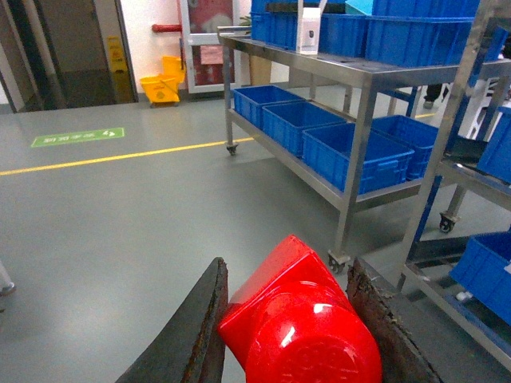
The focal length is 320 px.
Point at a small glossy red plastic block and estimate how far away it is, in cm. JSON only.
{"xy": [291, 327], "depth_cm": 6.7}
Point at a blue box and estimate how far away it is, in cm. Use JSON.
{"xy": [480, 271], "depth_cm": 103.3}
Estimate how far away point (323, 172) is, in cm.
149.0
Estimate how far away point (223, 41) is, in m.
2.207
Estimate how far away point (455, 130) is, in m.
0.921
